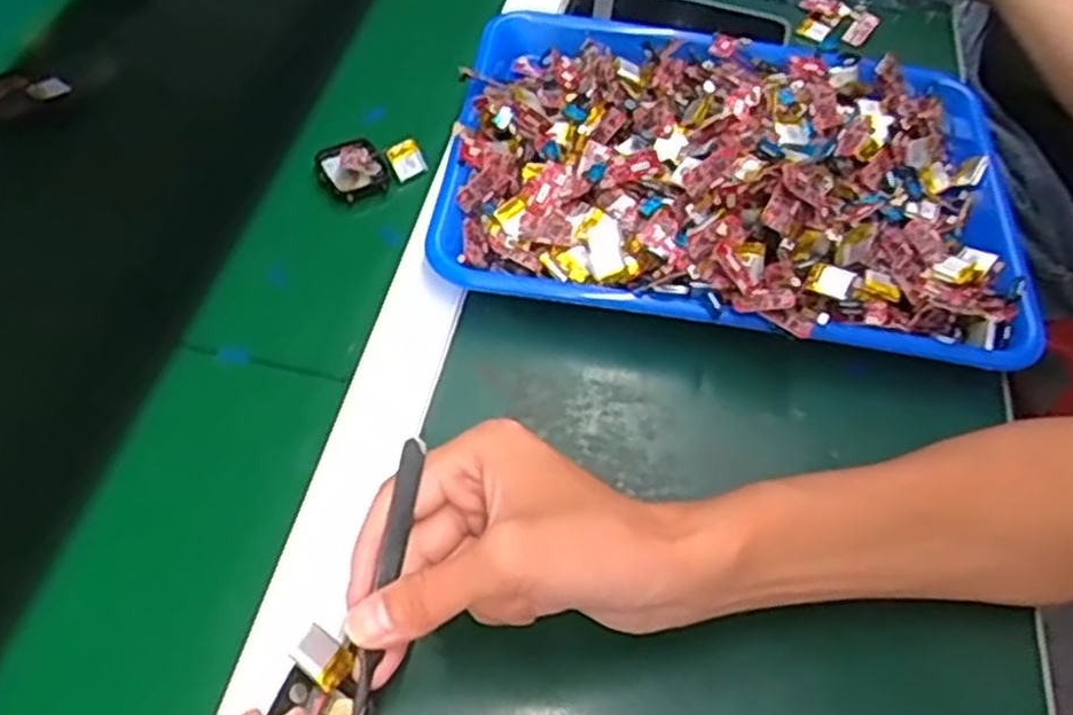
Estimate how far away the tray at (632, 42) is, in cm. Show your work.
Opposite edges: (430, 222), (1042, 319)
Real size ≈ 37.3 cm
Size in pixels = sqrt((1042 - 430)^2 + (319 - 222)^2) = 620 px
Focal length ≈ 890 px
Distance = focal length * real size / size in pixels = 890 * 37.3 / 620 = 53.5 cm
